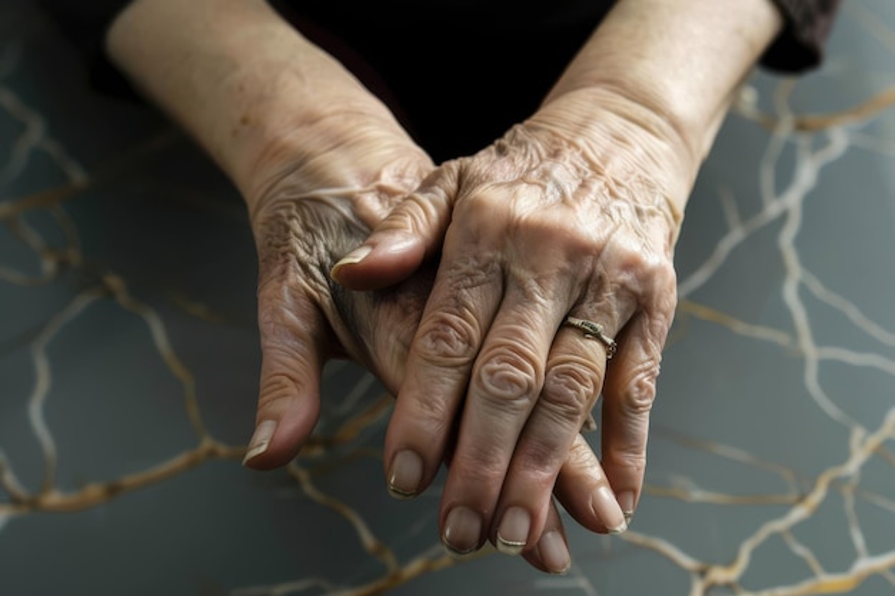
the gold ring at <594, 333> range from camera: 44.3 centimetres
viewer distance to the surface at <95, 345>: 59.3 centimetres
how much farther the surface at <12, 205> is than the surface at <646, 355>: 19.2 centimetres
